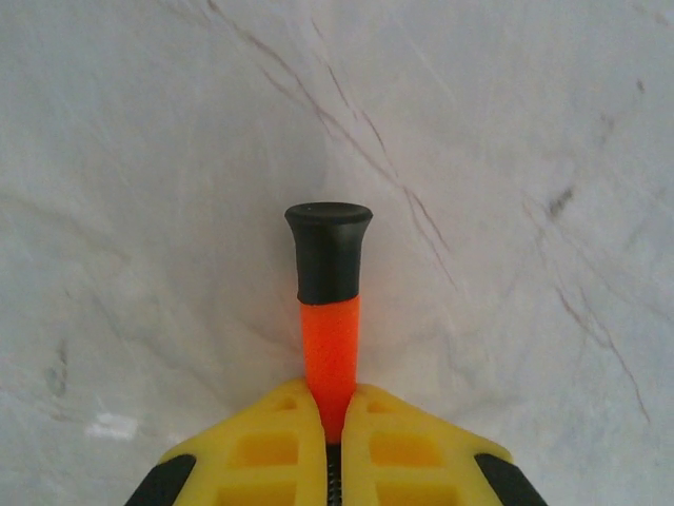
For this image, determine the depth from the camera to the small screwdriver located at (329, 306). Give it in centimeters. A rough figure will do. The camera is 8cm from the small screwdriver located at (329, 306).
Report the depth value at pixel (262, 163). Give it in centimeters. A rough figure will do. Depth: 8cm.
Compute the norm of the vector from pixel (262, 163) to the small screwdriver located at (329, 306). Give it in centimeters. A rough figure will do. Around 3cm, point to point.
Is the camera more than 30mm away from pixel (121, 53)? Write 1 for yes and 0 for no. 1
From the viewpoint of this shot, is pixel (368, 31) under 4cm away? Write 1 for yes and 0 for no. 0
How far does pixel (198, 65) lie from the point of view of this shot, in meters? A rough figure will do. That's 0.07m.
